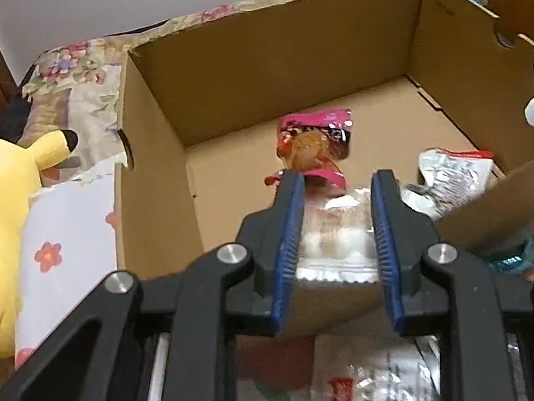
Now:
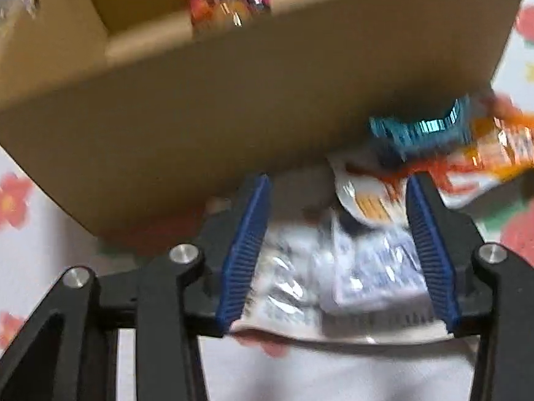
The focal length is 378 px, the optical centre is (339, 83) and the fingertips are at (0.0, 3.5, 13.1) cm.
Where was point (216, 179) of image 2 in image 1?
[310, 321]
